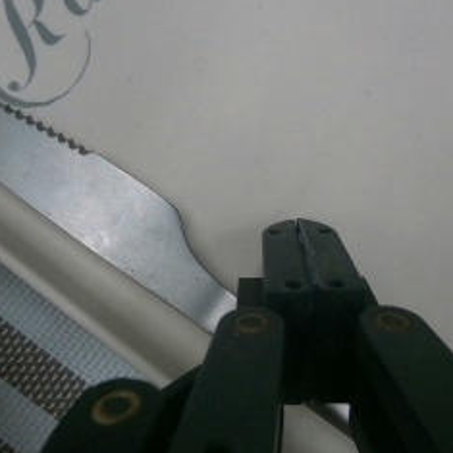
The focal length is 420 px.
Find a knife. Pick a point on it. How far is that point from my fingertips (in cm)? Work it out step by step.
Where the fingertips would meet: at (297, 253), depth ≈ 11.4 cm
Knife: at (106, 211), depth ≈ 10.9 cm
Ahead = object depth - fingertip depth = 10.9 - 11.4 = -0.5 cm
Right of the fingertips ≈ -5.0 cm
Down from the fingertips ≈ -1.1 cm
Straight-line distance = √(ahead² + right² + down²) = √((-0.5)² + (-5.0)² + (-1.1)²) = 5.1 cm
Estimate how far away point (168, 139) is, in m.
0.113
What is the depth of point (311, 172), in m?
0.117
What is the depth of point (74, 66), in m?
0.113
